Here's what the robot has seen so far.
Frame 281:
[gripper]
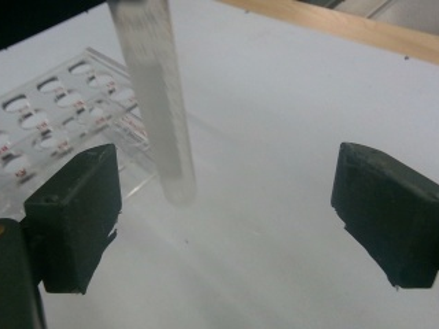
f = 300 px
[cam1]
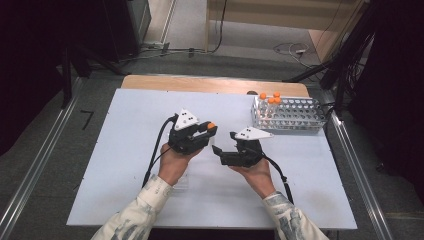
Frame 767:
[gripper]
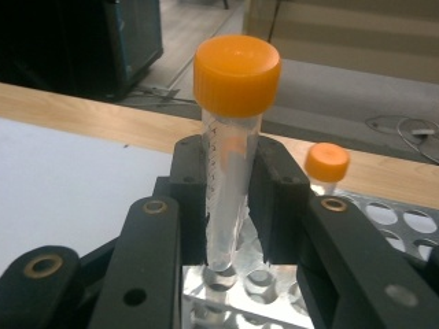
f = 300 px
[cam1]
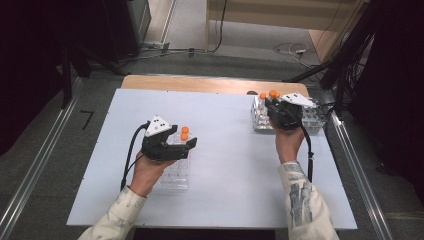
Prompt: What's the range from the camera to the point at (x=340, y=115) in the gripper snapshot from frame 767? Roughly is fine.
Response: 169 cm

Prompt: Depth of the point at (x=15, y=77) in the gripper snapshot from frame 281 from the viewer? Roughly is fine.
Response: 32 cm

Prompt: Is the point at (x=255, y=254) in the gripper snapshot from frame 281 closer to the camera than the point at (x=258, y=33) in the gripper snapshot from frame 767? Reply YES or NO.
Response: YES

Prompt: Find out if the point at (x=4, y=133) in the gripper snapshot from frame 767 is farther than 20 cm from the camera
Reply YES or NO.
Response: YES

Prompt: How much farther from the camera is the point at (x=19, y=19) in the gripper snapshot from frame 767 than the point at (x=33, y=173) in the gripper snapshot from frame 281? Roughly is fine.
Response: 100 cm

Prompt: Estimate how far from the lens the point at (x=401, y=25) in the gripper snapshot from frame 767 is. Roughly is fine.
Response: 118 cm

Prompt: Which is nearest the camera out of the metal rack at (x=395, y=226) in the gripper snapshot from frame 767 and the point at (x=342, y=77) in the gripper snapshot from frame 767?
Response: the metal rack at (x=395, y=226) in the gripper snapshot from frame 767

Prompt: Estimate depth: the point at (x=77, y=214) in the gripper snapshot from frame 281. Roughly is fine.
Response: 7 cm

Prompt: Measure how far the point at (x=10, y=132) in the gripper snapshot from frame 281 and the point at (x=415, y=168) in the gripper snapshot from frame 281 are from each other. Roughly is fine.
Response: 27 cm

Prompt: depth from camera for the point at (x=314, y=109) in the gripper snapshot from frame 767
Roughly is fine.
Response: 173 cm

